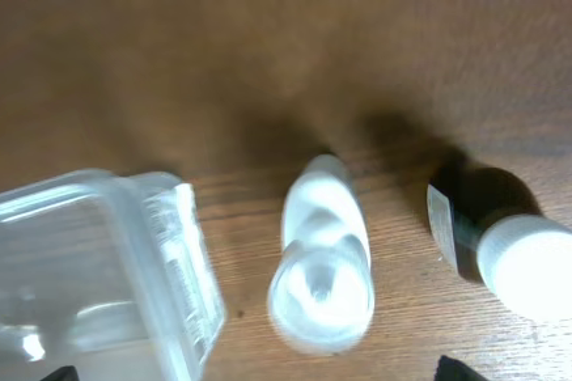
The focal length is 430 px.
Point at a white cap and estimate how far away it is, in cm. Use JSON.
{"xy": [539, 263], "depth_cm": 13.0}
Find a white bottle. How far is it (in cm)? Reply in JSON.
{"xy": [321, 300], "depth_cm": 15.3}
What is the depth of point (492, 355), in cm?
25.2
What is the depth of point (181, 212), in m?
0.240
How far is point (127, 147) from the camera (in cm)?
27.2
